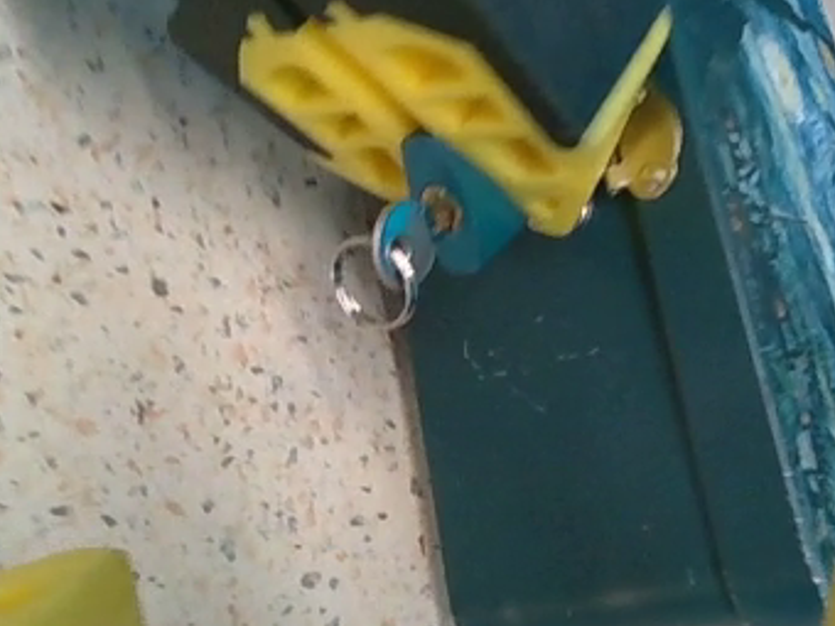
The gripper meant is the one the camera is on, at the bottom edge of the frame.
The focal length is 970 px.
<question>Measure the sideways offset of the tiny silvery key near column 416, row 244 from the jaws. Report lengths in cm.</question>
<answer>Left 1.0 cm</answer>
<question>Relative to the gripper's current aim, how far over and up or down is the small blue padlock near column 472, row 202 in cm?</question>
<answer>Left 0.1 cm, then up 1.0 cm</answer>
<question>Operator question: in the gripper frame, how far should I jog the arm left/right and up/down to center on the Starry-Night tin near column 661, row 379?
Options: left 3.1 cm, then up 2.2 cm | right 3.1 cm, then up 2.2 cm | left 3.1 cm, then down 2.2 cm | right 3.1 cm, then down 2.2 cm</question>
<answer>right 3.1 cm, then down 2.2 cm</answer>
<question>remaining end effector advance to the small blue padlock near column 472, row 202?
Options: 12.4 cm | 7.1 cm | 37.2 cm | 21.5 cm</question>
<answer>7.1 cm</answer>
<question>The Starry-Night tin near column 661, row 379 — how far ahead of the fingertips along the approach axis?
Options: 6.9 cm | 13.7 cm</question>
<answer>6.9 cm</answer>
